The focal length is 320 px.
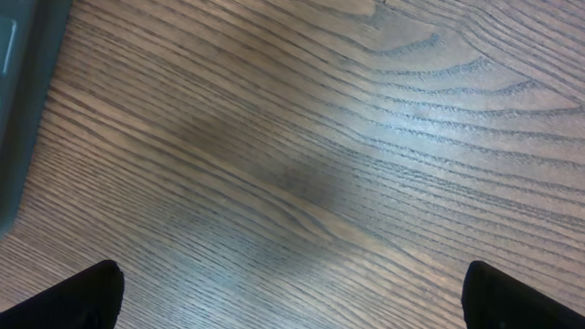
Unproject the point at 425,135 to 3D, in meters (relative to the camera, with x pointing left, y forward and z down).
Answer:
(-0.081, 0.196, -0.018)

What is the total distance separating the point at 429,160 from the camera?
198 mm

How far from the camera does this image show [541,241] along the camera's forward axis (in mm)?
202

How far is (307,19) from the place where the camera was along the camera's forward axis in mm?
190

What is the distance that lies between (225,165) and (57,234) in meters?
0.129

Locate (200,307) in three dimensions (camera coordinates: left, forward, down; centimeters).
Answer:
(6.3, 22.0, 9.9)

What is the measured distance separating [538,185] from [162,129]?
237 millimetres

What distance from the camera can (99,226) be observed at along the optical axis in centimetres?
21.5

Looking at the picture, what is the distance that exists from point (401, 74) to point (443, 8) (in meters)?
0.044

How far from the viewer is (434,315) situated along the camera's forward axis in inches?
8.35

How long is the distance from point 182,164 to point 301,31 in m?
0.110

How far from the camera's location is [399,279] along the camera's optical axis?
8.26 inches

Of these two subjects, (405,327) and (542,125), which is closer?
(542,125)

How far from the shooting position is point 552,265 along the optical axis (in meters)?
0.203

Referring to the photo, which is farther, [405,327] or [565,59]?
[405,327]

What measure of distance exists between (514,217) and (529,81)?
8.3 centimetres

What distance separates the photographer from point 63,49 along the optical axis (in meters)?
0.199

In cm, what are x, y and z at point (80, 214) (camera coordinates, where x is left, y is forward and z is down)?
(14.3, 21.4, 3.4)

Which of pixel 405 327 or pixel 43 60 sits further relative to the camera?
pixel 405 327

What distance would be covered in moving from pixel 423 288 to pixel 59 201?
0.818 feet

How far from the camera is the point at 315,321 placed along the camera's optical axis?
0.217m
